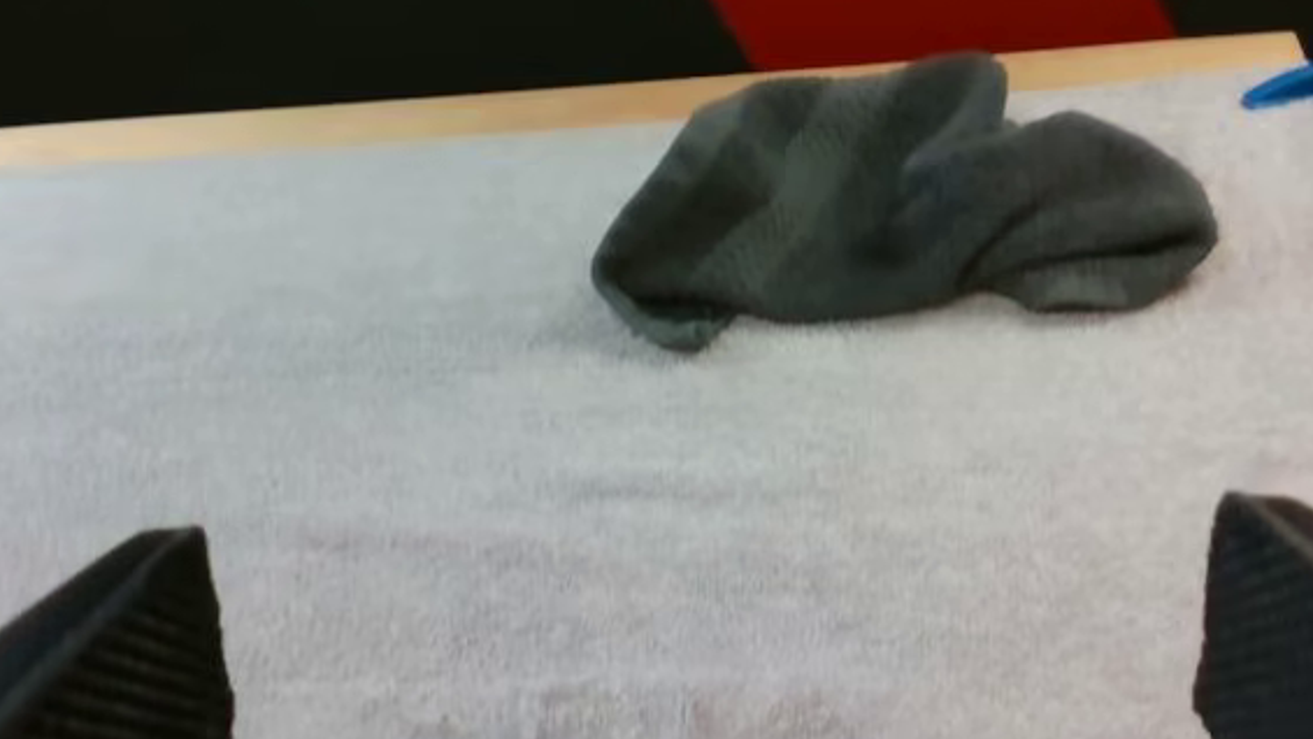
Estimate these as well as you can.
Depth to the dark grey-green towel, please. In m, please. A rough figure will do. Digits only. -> 0.59
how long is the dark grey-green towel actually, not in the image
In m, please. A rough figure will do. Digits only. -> 0.23
